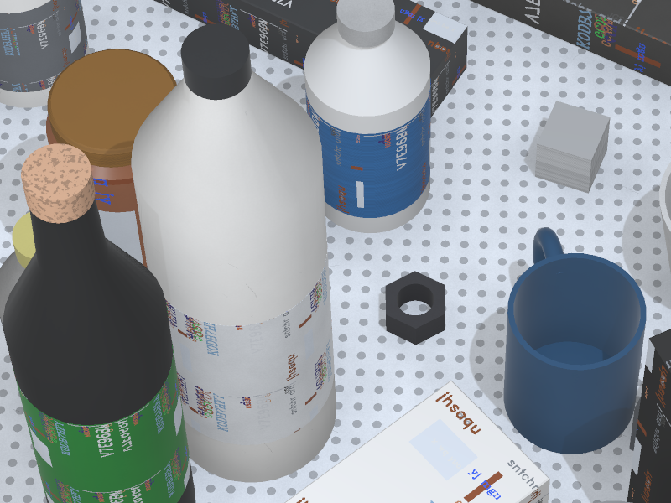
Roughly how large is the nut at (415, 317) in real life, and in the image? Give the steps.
Physical size ≈ 4.0 cm
Edge pixels: (415, 271), (415, 344)
Size in pixels = 344 - 271 = 73 px
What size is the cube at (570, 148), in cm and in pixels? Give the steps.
Physical size ≈ 4.4 cm
Edge pixels: (560, 183), (583, 109)
Size in pixels = √((583 - 560)² + (183 - 109)²) = 77 px
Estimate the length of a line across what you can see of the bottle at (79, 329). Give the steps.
Physical size ≈ 7.5 cm
Edge pixels: (7, 341), (168, 316)
Size in pixels = √((168 - 7)² + (341 - 316)²) = 163 px
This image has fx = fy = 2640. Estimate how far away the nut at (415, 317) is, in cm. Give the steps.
Depth = focal length × physical size / size in pixels = 2640 × 4.0 / 73 = 144.7 cm
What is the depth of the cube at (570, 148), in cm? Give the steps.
Depth = focal length × physical size / size in pixels = 2640 × 4.4 / 77 = 150.9 cm
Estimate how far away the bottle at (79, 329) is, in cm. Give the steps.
Depth = focal length × physical size / size in pixels = 2640 × 7.5 / 163 = 121.5 cm
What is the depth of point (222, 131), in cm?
116.7
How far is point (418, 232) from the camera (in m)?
1.47
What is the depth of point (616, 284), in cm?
136.0
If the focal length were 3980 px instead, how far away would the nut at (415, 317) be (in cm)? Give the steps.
Depth = focal length × physical size / size in pixels = 3980 × 4.0 / 73 = 218.1 cm
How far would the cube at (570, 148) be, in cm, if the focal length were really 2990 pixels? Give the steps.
Depth = focal length × physical size / size in pixels = 2990 × 4.4 / 77 = 170.9 cm
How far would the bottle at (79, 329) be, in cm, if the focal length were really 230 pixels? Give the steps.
Depth = focal length × physical size / size in pixels = 230 × 7.5 / 163 = 10.6 cm
